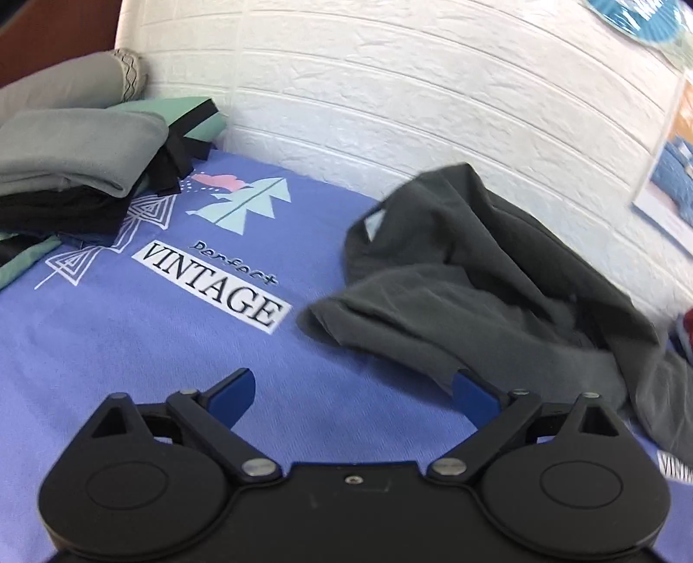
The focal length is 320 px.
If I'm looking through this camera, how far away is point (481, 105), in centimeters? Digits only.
36.2
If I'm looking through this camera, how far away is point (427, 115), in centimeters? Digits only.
39.6
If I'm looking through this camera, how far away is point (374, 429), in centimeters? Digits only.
20.3
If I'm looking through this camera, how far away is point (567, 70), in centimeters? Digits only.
28.1
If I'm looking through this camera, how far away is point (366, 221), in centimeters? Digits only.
29.6
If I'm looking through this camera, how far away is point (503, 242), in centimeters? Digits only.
26.8
